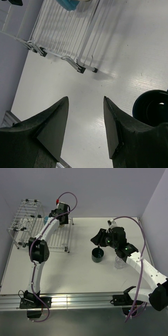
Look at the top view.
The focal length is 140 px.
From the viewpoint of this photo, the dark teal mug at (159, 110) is 31.7 cm away.
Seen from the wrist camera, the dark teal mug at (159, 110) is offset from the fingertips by 16.5 cm right.
